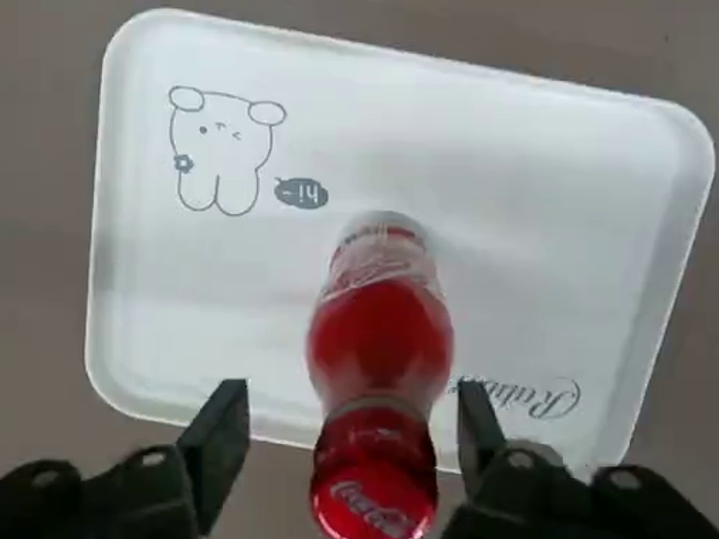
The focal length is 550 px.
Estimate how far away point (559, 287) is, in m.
0.30
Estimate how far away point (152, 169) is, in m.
0.29
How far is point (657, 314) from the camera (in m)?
0.30
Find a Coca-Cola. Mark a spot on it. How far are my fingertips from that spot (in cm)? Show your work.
Where the fingertips would meet: at (354, 403), depth ≈ 15.6 cm
Coca-Cola: at (380, 345), depth ≈ 16.2 cm
Ahead = object depth - fingertip depth = 16.2 - 15.6 = 0.6 cm
Right of the fingertips ≈ 0.7 cm
Down from the fingertips ≈ -1.5 cm
Distance = √(ahead² + right² + down²) = √(0.6² + 0.7² + (-1.5)²) = 1.8 cm
